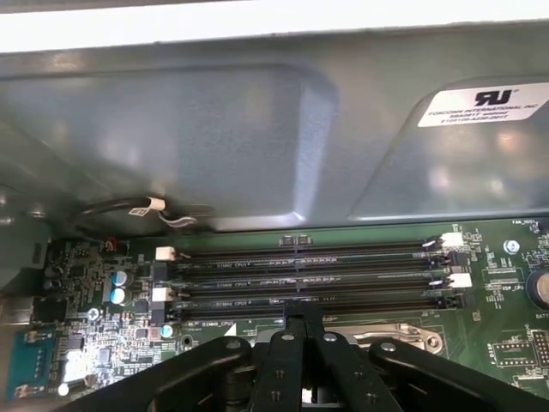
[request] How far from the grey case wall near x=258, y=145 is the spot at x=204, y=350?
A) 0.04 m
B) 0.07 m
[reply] B
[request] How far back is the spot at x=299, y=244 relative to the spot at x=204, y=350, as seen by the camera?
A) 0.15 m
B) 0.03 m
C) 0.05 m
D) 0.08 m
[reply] D
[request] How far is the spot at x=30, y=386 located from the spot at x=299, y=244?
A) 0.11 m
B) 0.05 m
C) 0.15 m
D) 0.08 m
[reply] C
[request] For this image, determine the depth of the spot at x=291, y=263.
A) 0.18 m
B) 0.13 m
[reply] A
